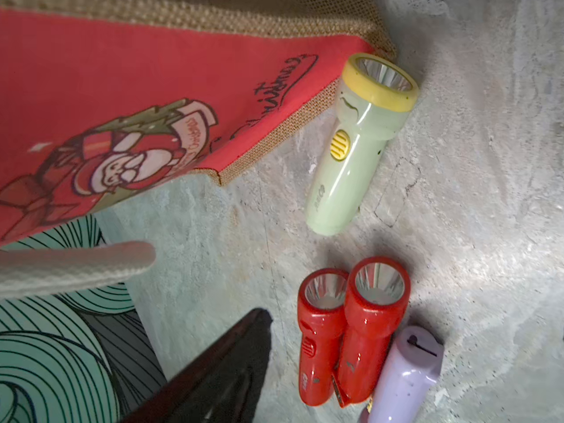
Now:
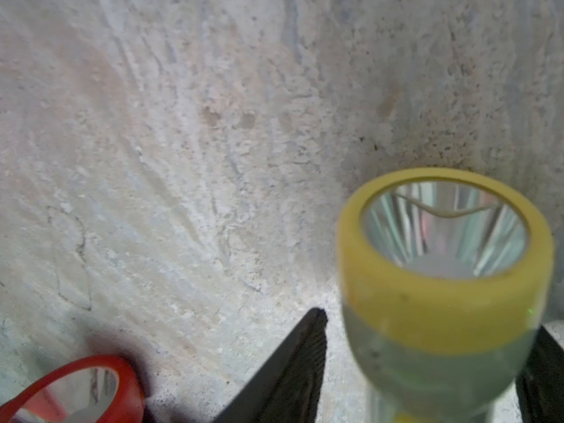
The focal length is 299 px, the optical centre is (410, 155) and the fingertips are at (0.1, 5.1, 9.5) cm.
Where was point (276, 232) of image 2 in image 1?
out of view
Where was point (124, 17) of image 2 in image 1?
[526, 63]
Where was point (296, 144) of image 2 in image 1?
out of view
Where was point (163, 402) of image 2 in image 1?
[410, 303]
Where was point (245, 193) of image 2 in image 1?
[560, 178]
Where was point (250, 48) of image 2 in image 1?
out of view
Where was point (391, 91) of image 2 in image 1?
out of view
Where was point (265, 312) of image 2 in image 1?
[533, 259]
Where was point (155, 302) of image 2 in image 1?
[446, 233]
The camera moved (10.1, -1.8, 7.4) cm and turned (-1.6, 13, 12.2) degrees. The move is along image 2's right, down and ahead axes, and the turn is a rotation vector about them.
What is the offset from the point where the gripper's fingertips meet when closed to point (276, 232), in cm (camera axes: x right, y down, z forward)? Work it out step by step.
Match in image 1: out of view, so can't triangulate
Depth by eye ≈ 10.7 cm
Right of the camera ≈ -4.8 cm
Down from the camera ≈ 2.6 cm
Offset = (right, down, depth) − fingertips = (-4.8, 2.6, 10.7) − (0.1, 5.1, 9.5) = (-4.9, -2.5, 1.2) cm
Between the fingers? no
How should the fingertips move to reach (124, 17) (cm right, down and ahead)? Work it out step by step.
Match in image 1: (526, 63)
Lens distortion: small
With the camera's turn undone = (526, 63) rotated by (1.6, -13, -12.2) degrees = (433, 44)
Parallax in x = 433 − 124 = 309 px
Pixels from centre = 433 − 410 = 23 px
Depth = (focal length × move right − pixels from centre × move ahead) / parallax = (299 × 10.1 − 23 × 7.4) / 309 = (3019.9 − 170.2) / 309 = 2849.7 / 309 = 9.2 cm
Right of the camera ≈ -8.9 cm
Down from the camera ≈ -4.0 cm
Offset = (right, down, depth) − fingertips = (-8.9, -4.0, 9.2) − (0.1, 5.1, 9.5) = (-9.0, -9.1, -0.3) cm
Between the fingers? no
